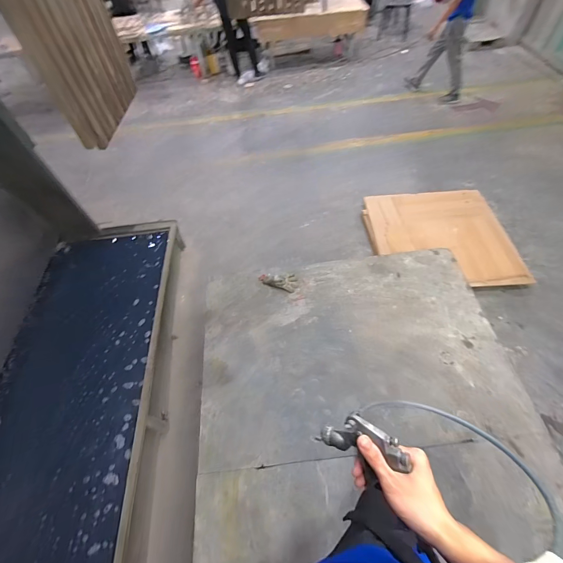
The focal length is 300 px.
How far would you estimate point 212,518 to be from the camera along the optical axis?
1.163 m

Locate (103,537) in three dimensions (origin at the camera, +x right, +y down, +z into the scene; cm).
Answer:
(-84.2, 120.8, 139.8)

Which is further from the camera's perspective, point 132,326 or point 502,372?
point 132,326

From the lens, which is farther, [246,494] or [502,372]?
[502,372]

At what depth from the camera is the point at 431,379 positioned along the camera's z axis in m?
1.405

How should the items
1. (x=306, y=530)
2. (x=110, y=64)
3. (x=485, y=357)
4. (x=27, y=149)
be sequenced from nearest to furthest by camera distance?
(x=306, y=530)
(x=110, y=64)
(x=485, y=357)
(x=27, y=149)

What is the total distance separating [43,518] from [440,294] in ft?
7.615

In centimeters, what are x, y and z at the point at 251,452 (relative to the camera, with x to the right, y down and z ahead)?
(-12.9, 74.0, 127.9)

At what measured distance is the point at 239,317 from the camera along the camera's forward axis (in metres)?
1.634

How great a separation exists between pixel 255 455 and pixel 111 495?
0.836 metres

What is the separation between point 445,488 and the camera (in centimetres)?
119.2

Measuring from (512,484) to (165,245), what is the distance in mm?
2482

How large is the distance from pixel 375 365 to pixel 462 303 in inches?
24.67

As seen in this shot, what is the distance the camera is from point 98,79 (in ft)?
4.078

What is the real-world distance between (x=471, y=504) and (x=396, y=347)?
2.147 feet

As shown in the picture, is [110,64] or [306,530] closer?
[306,530]

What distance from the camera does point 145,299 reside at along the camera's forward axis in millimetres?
2106

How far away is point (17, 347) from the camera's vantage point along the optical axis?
194.4 cm

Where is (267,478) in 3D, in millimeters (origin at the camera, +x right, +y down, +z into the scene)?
(-59, 816, 1225)

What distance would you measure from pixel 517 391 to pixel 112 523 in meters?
2.031

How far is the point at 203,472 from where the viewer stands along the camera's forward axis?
1.251m

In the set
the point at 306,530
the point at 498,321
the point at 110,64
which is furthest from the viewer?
the point at 498,321

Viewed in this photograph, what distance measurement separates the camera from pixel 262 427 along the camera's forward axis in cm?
132.5
